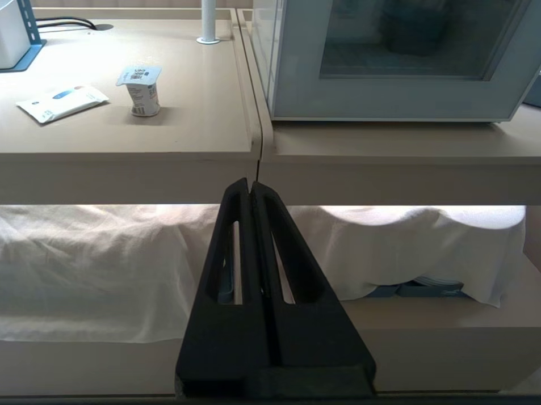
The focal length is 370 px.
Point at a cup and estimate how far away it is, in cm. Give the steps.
Position in the image: (141, 90)
Endpoints: (138, 66), (138, 116)
Size in pixels = 116 - 66 = 50 px
Real size ≈ 7.7 cm
Depth = focal length × real size / size in pixels = 370 × 7.7 / 50 = 57.0 cm
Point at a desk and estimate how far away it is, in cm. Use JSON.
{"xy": [52, 141], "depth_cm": 53.1}
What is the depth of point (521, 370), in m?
1.037
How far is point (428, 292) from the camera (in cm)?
91.9
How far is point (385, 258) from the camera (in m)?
0.827
